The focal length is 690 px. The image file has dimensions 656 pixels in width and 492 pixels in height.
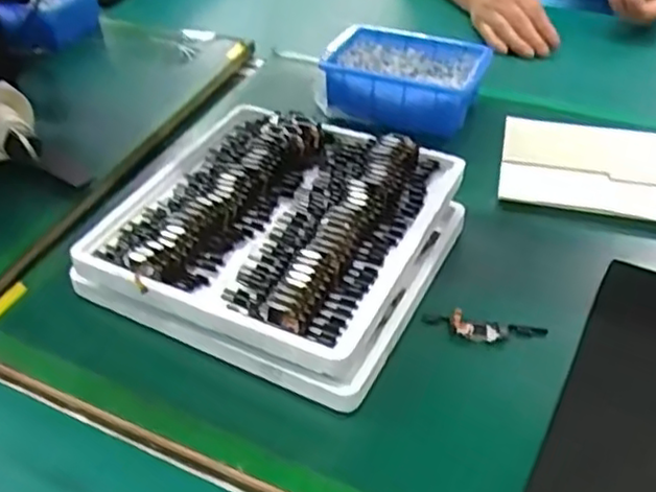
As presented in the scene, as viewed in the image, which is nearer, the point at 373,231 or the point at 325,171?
the point at 373,231

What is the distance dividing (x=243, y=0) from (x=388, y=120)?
0.608 m

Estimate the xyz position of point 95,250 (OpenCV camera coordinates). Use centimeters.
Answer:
(-14.4, 0.3, 41.9)

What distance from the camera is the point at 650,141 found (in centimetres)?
61.8

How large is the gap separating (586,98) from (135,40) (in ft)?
1.624

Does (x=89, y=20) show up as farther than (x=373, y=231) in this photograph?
Yes

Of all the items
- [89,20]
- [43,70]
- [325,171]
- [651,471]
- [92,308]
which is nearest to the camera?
[651,471]

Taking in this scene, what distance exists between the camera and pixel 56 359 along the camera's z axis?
1.409 ft

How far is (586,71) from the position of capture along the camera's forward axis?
771mm

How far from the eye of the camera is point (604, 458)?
1.232ft

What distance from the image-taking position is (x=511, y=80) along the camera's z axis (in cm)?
73.3

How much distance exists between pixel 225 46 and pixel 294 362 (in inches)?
17.93

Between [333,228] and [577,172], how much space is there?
10.05 inches

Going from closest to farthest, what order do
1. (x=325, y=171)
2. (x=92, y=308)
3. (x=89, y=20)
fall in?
(x=92, y=308), (x=325, y=171), (x=89, y=20)

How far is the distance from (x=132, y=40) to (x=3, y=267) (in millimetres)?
378

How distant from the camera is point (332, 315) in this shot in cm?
39.9

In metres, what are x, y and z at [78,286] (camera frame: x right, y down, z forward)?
(-0.158, 0.026, 0.430)

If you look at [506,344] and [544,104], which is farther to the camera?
[544,104]

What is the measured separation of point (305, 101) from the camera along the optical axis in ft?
2.113

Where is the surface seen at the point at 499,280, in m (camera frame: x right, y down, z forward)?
(0.121, 0.024, 0.499)

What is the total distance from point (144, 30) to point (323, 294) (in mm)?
528

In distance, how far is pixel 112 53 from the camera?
73.1 centimetres

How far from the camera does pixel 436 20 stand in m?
0.873
